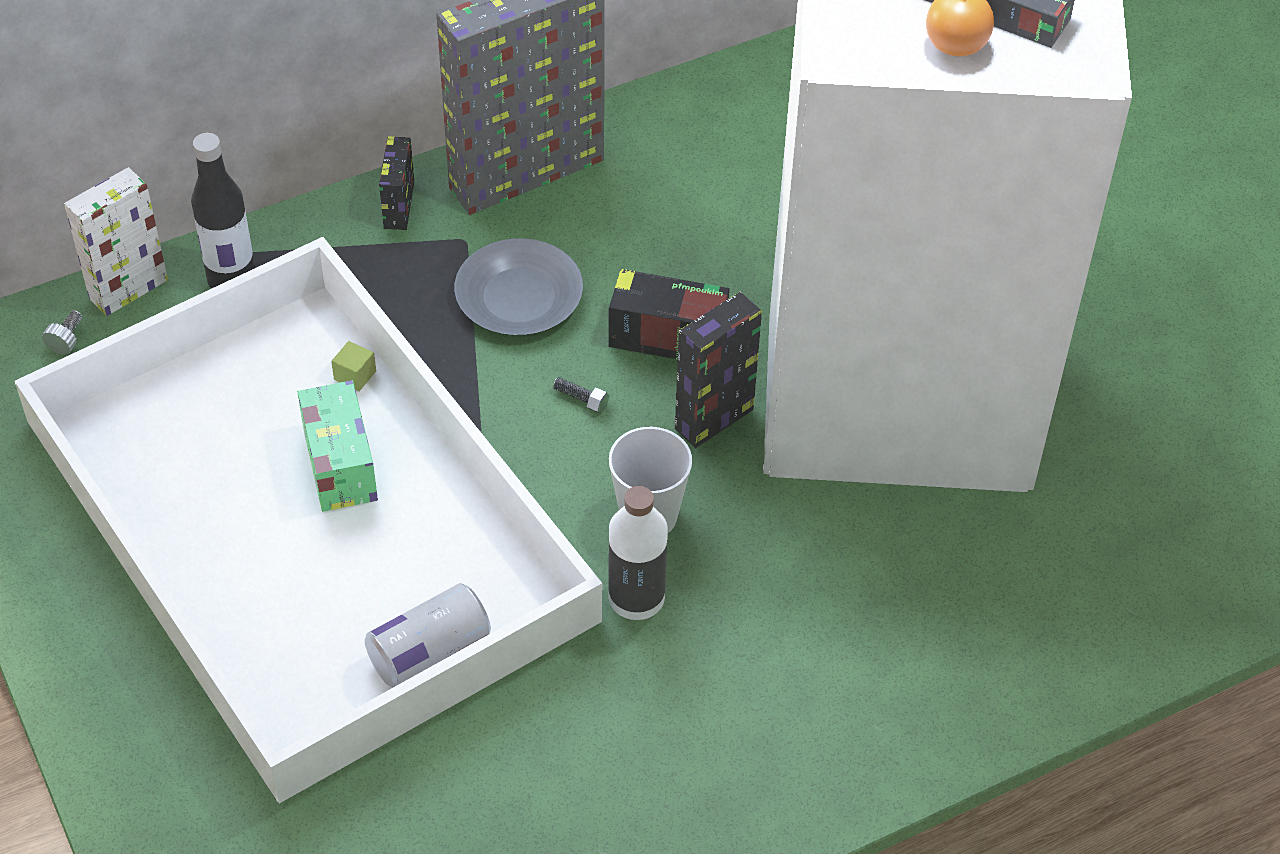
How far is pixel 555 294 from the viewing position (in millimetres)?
2800

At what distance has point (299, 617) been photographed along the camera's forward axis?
8.235 feet

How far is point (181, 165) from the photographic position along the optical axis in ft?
9.887

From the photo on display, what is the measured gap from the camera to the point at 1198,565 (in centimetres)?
257.4

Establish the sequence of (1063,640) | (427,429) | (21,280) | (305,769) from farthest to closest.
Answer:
(21,280)
(427,429)
(1063,640)
(305,769)

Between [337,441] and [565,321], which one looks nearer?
[337,441]

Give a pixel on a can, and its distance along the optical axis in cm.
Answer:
(427, 634), 242.6 cm

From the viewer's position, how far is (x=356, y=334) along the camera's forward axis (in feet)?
9.048

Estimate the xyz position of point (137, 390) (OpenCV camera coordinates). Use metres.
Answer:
(-0.588, -0.043, 2.701)

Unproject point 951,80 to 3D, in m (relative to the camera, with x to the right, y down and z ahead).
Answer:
(0.292, -0.324, 2.159)

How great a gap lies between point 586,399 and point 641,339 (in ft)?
0.346

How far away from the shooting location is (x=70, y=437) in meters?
2.657

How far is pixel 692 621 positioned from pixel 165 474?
2.058 feet

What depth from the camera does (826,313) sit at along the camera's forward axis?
7.910 ft

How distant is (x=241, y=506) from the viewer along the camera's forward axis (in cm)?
260.0

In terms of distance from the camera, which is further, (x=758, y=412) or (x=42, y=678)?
(x=758, y=412)

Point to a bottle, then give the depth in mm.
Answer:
(637, 556), 2423 mm

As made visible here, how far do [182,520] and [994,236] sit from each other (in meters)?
0.959

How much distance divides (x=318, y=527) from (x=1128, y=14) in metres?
1.341
